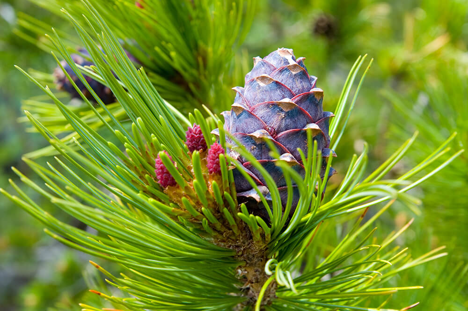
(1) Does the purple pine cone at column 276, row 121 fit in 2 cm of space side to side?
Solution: No.
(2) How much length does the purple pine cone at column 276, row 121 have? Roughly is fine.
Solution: About 7 cm.
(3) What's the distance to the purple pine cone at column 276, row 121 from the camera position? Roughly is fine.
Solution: About 20 cm.
